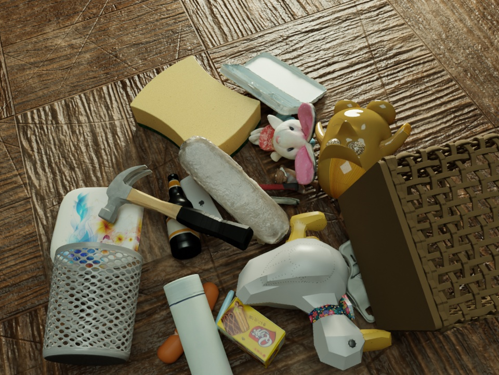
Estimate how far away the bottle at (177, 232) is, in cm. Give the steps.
Edges: (169, 174), (189, 259)
Actual span across the view ≈ 17.6 cm
Span in pixels = √((189 - 169)² + (259 - 174)²) = 87 px
Focal length ≈ 480 px
Distance = focal length × actual span / span in pixels = 480 × 17.6 / 87 = 97.1 cm
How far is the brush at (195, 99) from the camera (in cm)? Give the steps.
Edges: (150, 81), (243, 145)
Actual span across the view ≈ 25.5 cm
Span in pixels = √((243 - 150)² + (145 - 81)²) = 113 px
Distance = focal length × actual span / span in pixels = 480 × 25.5 / 113 = 108.3 cm
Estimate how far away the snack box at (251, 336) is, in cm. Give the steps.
Edges: (224, 312), (278, 351)
Actual span across the view ≈ 11.6 cm
Span in pixels = √((278 - 224)² + (351 - 312)²) = 67 px
Distance = focal length × actual span / span in pixels = 480 × 11.6 / 67 = 83.1 cm
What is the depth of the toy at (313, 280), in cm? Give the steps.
Edges: (296, 214), (371, 351)
Actual span across the view ≈ 26.5 cm
Span in pixels = √((371 - 296)² + (351 - 214)²) = 156 px
Distance = focal length × actual span / span in pixels = 480 × 26.5 / 156 = 81.5 cm
